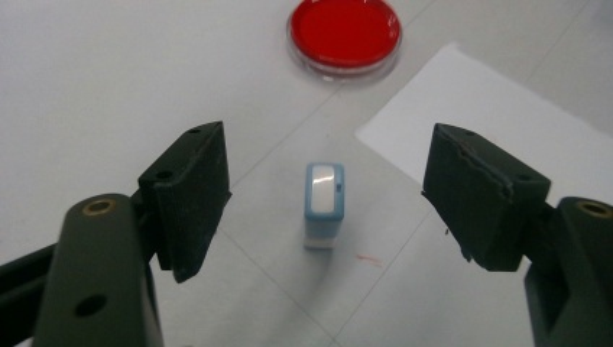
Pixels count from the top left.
- How much distance separates the camera from the spot at pixel (65,32)?
- 22.9 centimeters
- Find the small blue-and-white block and give the pixel.
- (324,198)
- Where in the image can you see the round red dish?
- (344,33)
- depth check: the spot at pixel (547,164) vs the spot at pixel (120,208), which is farther
- the spot at pixel (547,164)
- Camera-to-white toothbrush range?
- not in view
